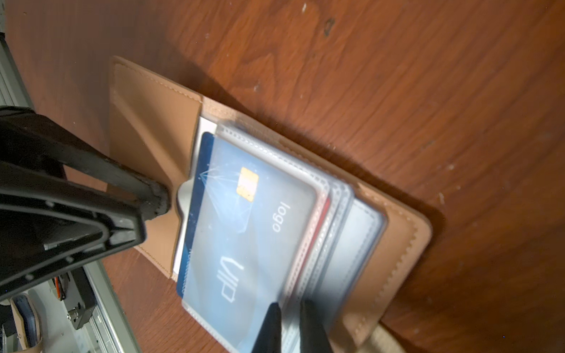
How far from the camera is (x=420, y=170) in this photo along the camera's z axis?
2.79 inches

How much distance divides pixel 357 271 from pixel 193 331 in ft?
0.43

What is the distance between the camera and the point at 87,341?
0.29 meters

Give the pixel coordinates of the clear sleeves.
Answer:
(363,221)

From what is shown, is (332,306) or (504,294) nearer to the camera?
(504,294)

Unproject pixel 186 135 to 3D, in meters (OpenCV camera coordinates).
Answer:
(-0.049, -0.020, 0.126)

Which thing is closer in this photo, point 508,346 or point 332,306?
point 508,346

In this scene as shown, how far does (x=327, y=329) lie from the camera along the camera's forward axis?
92 millimetres

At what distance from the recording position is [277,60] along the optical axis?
95 mm

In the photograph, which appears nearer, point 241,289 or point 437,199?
point 437,199

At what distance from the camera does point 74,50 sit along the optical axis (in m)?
0.20

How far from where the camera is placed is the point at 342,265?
0.280 ft

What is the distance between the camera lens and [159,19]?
0.13 m

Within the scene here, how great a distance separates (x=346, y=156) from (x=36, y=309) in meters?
0.63

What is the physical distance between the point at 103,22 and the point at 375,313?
22.8 centimetres

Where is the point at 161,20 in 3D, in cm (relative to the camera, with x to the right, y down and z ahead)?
(-6.5, -7.8, 13.3)

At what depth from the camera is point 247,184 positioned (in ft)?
0.34
